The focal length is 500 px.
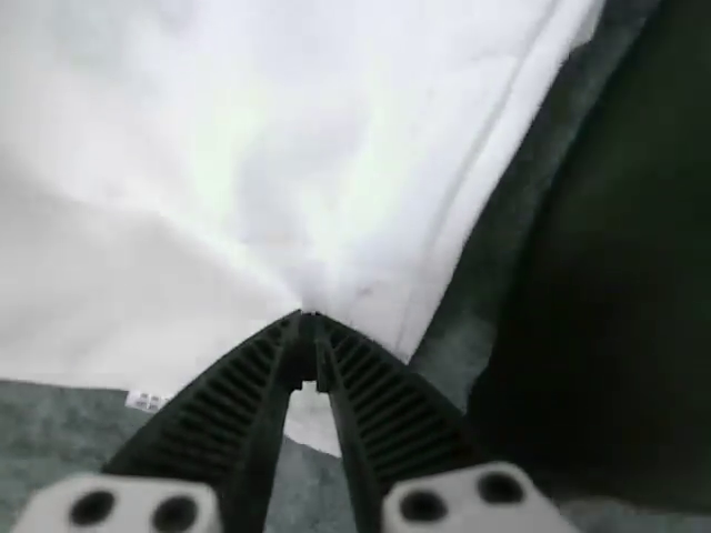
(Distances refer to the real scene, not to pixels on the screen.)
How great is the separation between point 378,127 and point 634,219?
0.06 metres

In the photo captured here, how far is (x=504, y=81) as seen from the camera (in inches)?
4.28

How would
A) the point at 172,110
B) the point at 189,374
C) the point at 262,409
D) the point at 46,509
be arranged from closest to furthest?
the point at 46,509 → the point at 262,409 → the point at 172,110 → the point at 189,374

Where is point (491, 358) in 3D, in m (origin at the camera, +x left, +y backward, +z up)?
(-0.039, -0.138, -0.027)

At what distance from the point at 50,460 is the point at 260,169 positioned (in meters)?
0.12

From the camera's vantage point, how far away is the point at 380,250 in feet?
0.41

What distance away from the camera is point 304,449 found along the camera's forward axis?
6.05 inches

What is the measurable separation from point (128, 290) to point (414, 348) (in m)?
0.08

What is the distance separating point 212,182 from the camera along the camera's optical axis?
122 mm

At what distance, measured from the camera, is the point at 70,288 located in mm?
132

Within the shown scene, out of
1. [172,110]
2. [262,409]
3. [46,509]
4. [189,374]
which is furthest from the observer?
[189,374]

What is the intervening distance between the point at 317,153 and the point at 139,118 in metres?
0.04

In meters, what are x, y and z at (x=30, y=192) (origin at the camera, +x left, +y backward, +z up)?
(0.078, -0.124, 0.016)

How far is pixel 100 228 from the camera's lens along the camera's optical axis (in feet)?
0.42

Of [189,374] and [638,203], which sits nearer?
[638,203]

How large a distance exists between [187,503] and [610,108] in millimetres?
107

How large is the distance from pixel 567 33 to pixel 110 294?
124 millimetres

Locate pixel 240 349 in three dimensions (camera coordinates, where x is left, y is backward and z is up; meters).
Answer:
(0.024, -0.111, -0.020)

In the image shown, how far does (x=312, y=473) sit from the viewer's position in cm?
15.8

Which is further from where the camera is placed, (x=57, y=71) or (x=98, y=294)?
(x=98, y=294)

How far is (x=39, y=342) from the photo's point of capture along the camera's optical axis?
14.0 centimetres

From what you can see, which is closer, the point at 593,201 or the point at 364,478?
the point at 364,478

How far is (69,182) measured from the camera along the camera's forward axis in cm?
12.4
